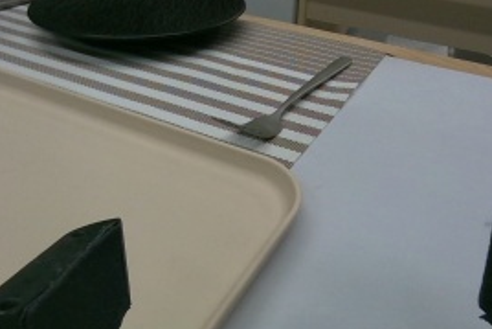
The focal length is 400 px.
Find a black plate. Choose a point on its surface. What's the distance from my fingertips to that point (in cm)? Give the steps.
Where the fingertips would meet: pixel (298, 230), depth ≈ 11.2 cm
Black plate: pixel (90, 13), depth ≈ 40.1 cm
Forward = object depth − fingertip depth = 40.1 − 11.2 = 28.9 cm
Right of the fingertips ≈ -18.7 cm
Down from the fingertips ≈ -20.2 cm
Total distance = √(forward² + right² + down²) = √(28.9² + (-18.7)² + (-20.2)²) = 39.9 cm
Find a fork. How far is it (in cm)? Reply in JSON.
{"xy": [263, 127], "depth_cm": 26.7}
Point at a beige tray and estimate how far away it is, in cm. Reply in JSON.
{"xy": [6, 170], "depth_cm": 22.0}
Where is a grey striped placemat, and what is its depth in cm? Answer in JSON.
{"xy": [223, 74], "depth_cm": 32.8}
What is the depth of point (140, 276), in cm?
17.1
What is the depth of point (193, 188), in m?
0.216
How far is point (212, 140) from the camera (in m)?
0.232
